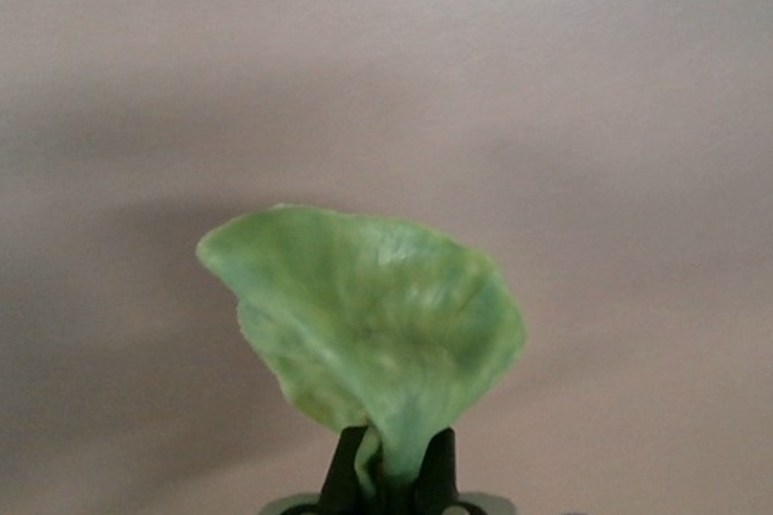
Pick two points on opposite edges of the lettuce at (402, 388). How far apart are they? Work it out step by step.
Actual size ≈ 5.0 cm
Opposite edges: (321, 423), (524, 338)
Size in the image = sqrt((524 - 321)^2 + (423 - 338)^2) = 220 px
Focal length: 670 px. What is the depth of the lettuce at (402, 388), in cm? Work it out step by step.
Depth = focal length * actual size / size in the image = 670 * 5.0 / 220 = 15.2 cm
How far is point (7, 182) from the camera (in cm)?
21.8
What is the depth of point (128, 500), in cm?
25.7
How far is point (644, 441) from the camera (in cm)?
29.1
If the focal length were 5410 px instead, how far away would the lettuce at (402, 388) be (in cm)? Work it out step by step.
Depth = focal length * actual size / size in the image = 5410 * 5.0 / 220 = 123.0 cm
